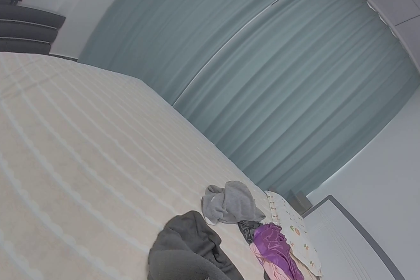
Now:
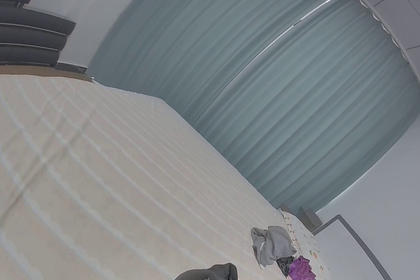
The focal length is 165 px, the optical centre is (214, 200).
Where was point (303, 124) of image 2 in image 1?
[287, 100]
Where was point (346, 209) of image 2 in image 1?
[339, 189]
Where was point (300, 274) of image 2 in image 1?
[267, 241]
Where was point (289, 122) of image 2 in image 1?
[272, 98]
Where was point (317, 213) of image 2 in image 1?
[308, 196]
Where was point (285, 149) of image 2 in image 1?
[269, 127]
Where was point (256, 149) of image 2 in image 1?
[238, 127]
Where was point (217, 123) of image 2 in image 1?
[198, 103]
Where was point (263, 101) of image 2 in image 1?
[244, 78]
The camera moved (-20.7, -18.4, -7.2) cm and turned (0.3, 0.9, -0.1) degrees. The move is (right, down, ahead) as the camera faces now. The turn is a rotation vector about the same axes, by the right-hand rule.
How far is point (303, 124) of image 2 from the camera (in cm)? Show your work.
Match in image 1: (287, 100)
Lens distortion: too large to triangulate
Estimated depth ~ 141.0 cm
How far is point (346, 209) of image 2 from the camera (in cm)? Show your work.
Match in image 1: (339, 189)
Lens distortion: too large to triangulate
Estimated depth ~ 143.0 cm
